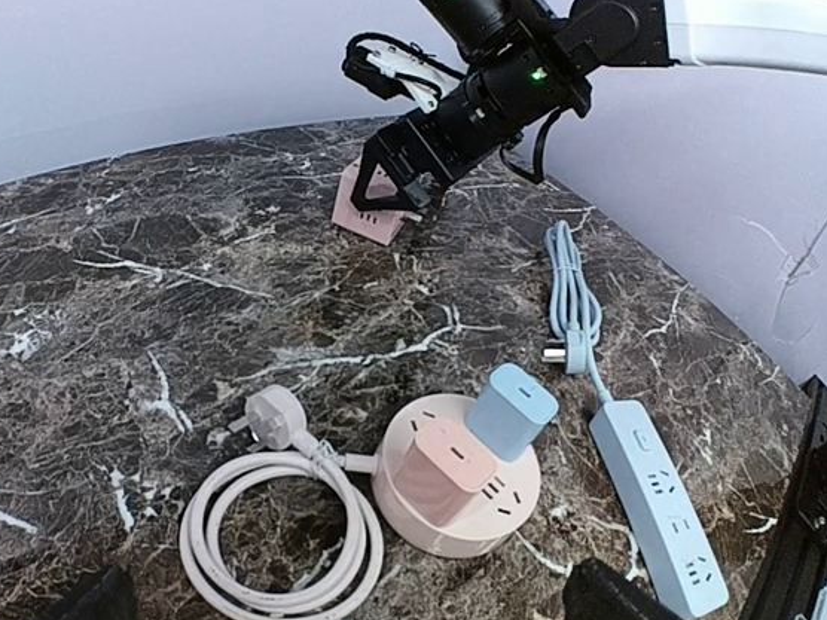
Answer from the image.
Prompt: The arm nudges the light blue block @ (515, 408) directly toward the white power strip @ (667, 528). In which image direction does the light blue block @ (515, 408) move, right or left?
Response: Right.

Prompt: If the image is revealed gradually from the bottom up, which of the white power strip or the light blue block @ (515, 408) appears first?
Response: The white power strip.

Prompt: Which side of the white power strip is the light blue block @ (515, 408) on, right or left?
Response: Left.

